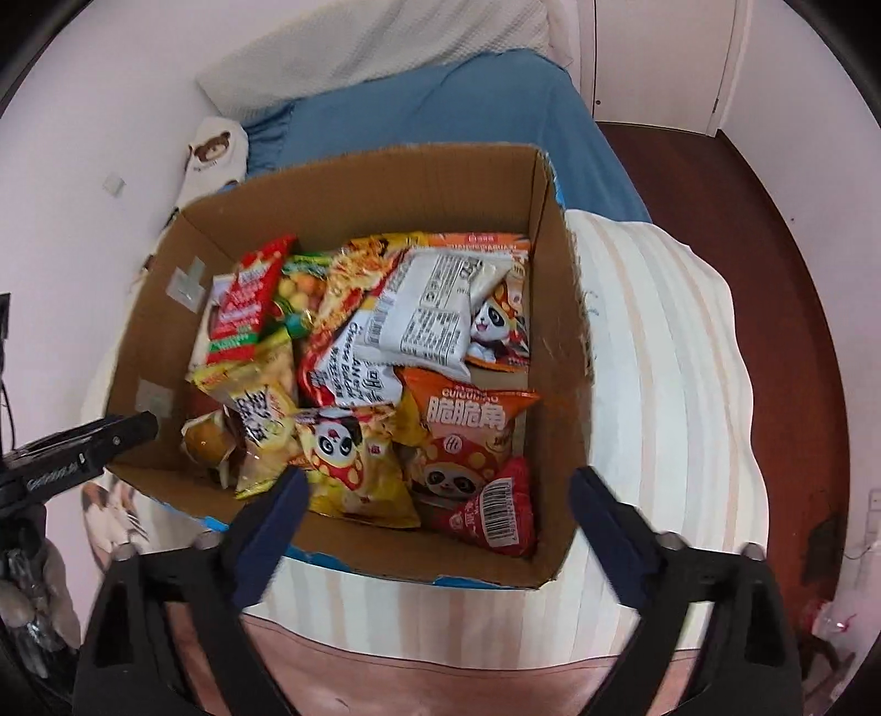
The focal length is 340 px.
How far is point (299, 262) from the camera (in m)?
0.28
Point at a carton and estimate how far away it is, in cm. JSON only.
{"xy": [429, 187], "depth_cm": 22.5}
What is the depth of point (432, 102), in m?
0.86
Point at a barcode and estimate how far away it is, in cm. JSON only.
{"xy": [496, 500], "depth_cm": 17.6}
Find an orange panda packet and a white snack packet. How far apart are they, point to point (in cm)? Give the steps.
Orange panda packet: at (466, 448), depth ≈ 19.3 cm
White snack packet: at (420, 319), depth ≈ 20.0 cm
Offset across the image ≈ 8.0 cm
Depth offset = 20.0 - 19.3 = 0.7 cm
Straight-line distance = √(offset across the image² + depth offset²) = √(8.0² + 0.7²) = 8.0 cm
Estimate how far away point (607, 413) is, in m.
0.23
